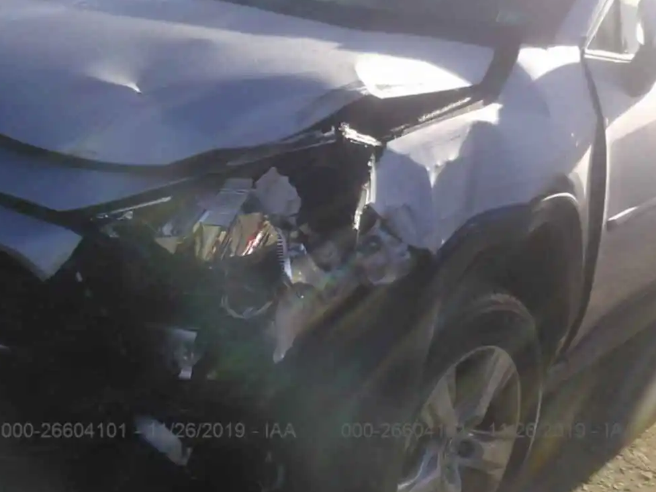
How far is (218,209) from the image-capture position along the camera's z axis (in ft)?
7.46

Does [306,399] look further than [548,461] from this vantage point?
No

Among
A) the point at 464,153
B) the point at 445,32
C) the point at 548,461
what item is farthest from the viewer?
the point at 548,461

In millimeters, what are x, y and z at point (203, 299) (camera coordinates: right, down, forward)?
(-246, 105, 2251)

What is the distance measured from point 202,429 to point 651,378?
104 inches

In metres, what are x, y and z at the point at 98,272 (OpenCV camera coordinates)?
(-0.46, 0.05, 2.27)

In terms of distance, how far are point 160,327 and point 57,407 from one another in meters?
0.27

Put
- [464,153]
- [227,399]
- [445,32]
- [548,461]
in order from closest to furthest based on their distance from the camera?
[227,399] < [464,153] < [445,32] < [548,461]

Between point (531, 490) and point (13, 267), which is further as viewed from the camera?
point (531, 490)

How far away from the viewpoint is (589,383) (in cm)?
435

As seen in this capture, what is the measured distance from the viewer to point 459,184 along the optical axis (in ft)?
8.63

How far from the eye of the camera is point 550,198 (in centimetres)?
293

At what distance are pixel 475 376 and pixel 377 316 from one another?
23.9 inches

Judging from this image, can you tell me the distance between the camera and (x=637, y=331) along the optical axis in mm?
3915

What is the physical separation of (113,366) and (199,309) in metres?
0.20

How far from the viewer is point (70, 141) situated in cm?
236

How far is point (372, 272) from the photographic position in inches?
94.8

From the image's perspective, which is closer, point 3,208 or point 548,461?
point 3,208

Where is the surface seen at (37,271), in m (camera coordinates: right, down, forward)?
(-0.58, 0.05, 2.26)

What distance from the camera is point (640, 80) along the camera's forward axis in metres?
3.33

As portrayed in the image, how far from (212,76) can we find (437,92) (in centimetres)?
54

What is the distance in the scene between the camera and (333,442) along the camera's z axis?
2410 mm

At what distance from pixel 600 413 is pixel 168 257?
237cm
